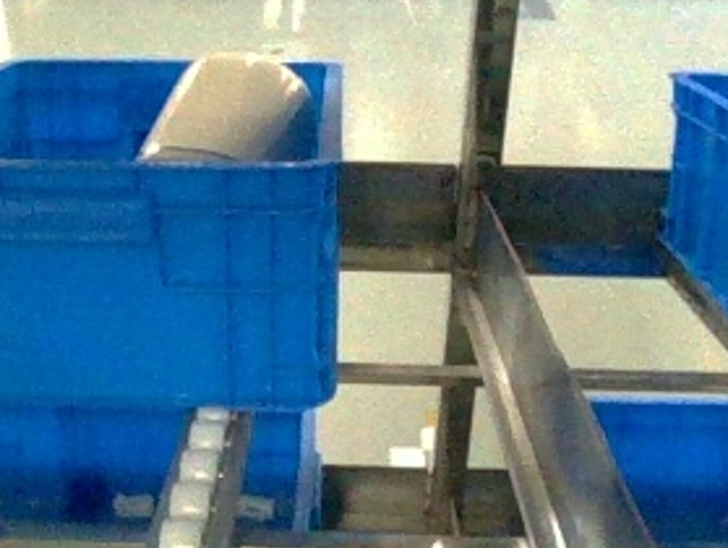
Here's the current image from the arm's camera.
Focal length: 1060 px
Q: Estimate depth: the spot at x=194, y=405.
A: ~26.4 inches.
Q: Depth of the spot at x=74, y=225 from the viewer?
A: ~24.4 inches.
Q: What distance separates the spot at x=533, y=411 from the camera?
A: ~28.8 inches.
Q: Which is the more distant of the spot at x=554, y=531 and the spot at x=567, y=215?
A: The spot at x=567, y=215.
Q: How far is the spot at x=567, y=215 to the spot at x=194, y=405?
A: ~20.3 inches.
